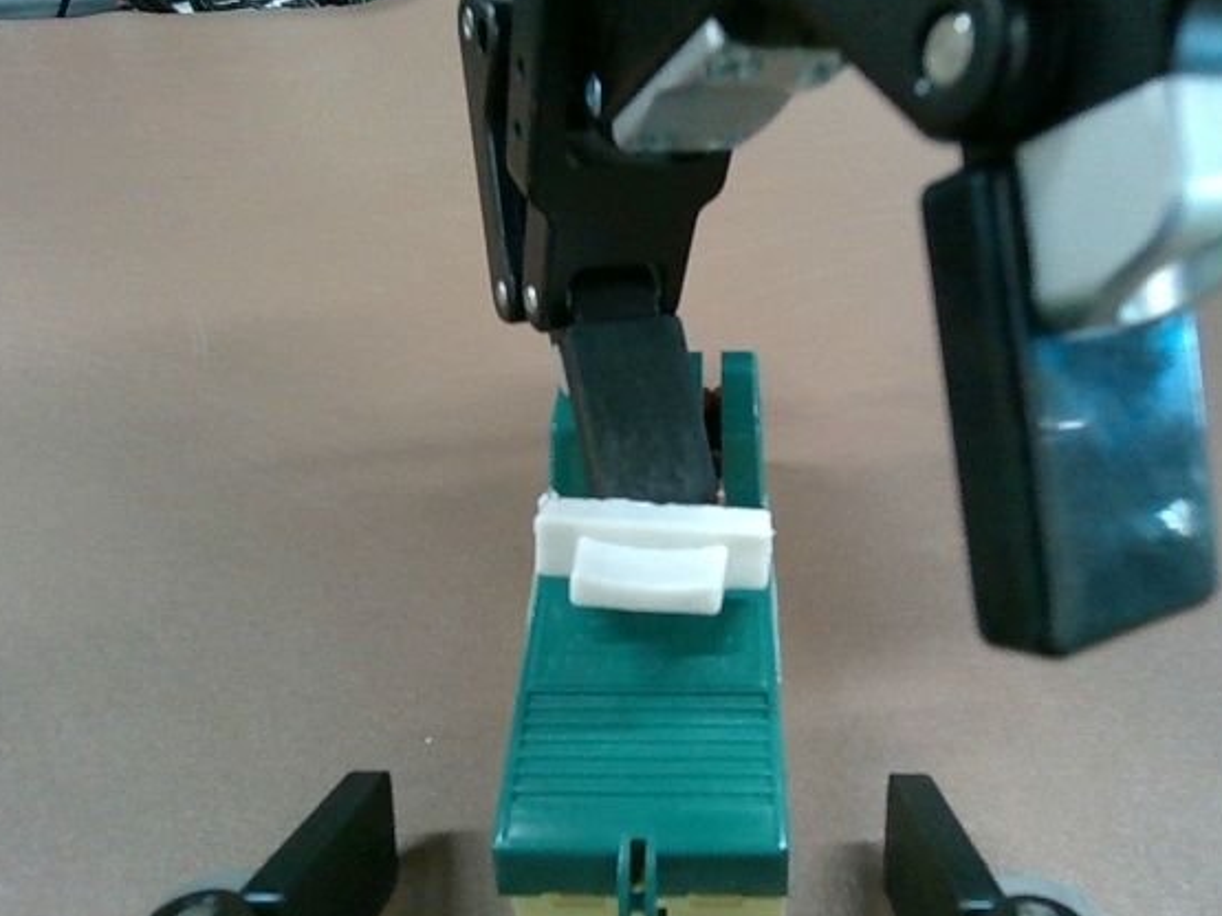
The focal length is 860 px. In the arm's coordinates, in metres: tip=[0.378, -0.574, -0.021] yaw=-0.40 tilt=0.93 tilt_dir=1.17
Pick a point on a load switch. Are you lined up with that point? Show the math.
Load switch: at (646, 716)
Going straight down, the gripper lands at: (642, 825)
Error right in the picture ~ 0.003 m
Error up in the picture ~ -0.002 m
Picture right, in the arm's axes = (cos(yaw), sin(yaw)) = (cos(-0.40), sin(-0.40)) = (0.921, -0.389)
Picture up, in the arm's axes = (-sin(yaw), cos(yaw)) = (0.389, 0.921)
Move = error right * picture right + error up * picture up = 0.003 * (0.921, -0.389) + (-0.002) * (0.389, 0.921) = (0.002, -0.003) m
Target = tip + move = (0.378, -0.574) + (0.002, -0.003) = (0.380, -0.577) m
Distance to move = sqrt(0.002**2 + (-0.003)**2) = 0.004 m
Lined up (within 0.02 m)? 0.004 < 0.02, so yes
